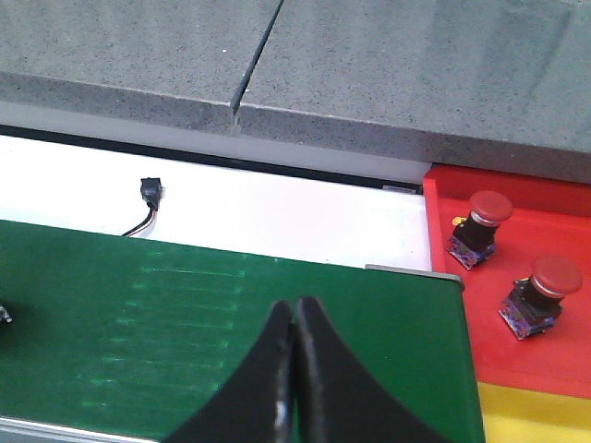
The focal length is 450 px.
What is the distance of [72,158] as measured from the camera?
0.542m

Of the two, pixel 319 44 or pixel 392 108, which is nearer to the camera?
pixel 392 108

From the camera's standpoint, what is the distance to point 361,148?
48.9cm

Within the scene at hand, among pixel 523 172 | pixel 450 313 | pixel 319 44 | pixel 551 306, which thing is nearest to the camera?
pixel 450 313

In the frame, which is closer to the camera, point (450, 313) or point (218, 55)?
point (450, 313)

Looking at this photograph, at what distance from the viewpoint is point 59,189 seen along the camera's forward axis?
505 millimetres

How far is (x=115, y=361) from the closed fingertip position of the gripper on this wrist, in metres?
0.227

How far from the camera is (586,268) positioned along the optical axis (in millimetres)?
466

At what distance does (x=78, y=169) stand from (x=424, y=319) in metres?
0.416

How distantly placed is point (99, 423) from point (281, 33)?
1.605 feet

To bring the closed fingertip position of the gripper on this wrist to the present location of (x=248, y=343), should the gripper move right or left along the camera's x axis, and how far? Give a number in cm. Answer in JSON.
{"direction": "left", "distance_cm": 3.3}

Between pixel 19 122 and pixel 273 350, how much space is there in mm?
583

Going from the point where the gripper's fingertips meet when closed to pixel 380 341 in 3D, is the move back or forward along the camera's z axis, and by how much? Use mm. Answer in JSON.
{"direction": "forward", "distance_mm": 204}

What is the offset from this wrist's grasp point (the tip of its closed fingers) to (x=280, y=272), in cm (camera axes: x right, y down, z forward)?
(-1.3, 1.6, 23.8)

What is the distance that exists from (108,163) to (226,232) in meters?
0.179

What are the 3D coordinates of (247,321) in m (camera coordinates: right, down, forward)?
(-0.032, 0.079, 0.325)

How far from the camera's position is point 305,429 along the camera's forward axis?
9.3 cm

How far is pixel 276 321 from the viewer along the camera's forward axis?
0.326 ft

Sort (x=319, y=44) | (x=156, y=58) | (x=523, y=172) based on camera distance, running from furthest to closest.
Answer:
(x=319, y=44), (x=156, y=58), (x=523, y=172)

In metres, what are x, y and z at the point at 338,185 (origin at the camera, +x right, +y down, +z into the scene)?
(0.054, -0.031, 0.538)

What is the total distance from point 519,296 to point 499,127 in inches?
7.01

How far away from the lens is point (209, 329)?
0.318 metres

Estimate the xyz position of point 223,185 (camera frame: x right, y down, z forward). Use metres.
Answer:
(-0.080, -0.029, 0.524)

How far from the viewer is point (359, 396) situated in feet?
0.235

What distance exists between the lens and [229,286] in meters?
0.344

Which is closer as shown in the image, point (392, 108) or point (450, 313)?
point (450, 313)

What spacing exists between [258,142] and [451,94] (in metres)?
0.223
